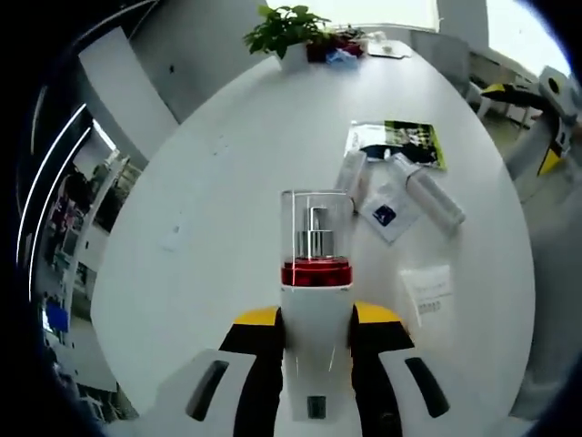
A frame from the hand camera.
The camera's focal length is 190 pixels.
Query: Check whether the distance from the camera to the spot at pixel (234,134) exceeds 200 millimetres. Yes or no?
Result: Yes.
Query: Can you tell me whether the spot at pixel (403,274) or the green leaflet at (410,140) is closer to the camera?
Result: The spot at pixel (403,274).
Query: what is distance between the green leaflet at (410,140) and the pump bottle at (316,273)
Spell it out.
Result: Two hundred eighty-six millimetres.
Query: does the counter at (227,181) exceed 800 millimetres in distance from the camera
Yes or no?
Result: No.
